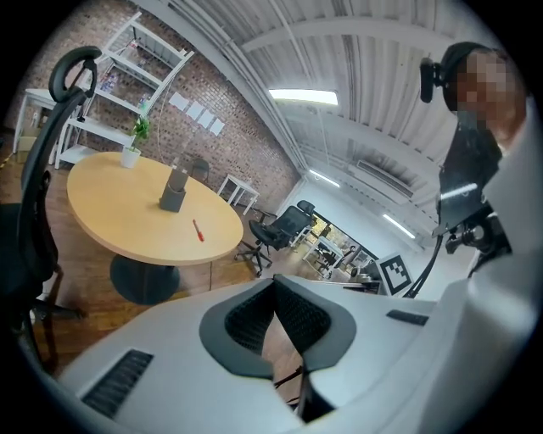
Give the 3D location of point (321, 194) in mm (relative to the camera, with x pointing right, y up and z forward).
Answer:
(1931, 811, 4811)

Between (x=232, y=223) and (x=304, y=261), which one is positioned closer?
(x=232, y=223)

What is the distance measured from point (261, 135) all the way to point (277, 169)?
142.7 centimetres

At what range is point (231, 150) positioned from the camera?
106.77 inches

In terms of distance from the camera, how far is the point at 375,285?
0.443 feet

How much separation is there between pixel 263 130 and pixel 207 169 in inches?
69.97

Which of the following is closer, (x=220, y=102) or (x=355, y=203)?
(x=220, y=102)

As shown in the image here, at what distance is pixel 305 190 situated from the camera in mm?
5152

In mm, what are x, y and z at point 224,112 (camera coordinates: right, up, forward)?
(-960, 2049, 2052)

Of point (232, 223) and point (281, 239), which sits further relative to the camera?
point (281, 239)

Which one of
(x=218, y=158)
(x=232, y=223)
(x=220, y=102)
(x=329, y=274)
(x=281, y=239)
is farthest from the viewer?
(x=329, y=274)

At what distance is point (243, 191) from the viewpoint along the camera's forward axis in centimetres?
367.8

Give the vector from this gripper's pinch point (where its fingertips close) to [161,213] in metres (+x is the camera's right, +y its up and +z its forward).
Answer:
(-0.445, 0.061, 0.302)

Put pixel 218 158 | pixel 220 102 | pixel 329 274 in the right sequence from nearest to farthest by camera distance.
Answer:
pixel 220 102 → pixel 218 158 → pixel 329 274

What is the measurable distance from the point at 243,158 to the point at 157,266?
116.76 inches

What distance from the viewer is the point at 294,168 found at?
5066mm

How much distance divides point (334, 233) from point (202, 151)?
460.3 cm

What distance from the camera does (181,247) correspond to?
0.353 meters

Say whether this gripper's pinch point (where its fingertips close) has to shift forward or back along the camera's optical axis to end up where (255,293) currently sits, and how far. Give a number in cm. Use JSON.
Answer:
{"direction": "back", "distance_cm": 3.0}

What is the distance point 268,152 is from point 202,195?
3233mm

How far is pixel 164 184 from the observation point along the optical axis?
1.947ft

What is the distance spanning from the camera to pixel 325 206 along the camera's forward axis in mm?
4665

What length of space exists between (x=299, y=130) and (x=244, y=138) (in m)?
1.520

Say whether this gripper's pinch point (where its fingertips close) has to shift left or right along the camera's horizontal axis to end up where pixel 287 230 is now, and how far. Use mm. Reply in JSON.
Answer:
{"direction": "right", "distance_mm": 209}

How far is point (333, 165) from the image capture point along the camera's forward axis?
3454 millimetres

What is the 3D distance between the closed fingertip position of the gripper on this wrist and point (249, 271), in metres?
1.634

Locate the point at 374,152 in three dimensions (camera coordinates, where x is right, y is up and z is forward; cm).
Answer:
(211.9, 131.6, 209.4)
